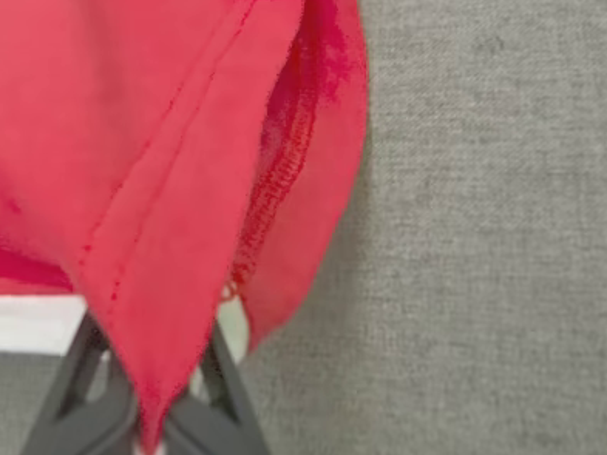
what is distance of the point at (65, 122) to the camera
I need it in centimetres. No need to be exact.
14 cm
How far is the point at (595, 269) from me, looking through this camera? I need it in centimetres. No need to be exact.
16 cm
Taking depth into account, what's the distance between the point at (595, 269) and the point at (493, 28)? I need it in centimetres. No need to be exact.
6 cm
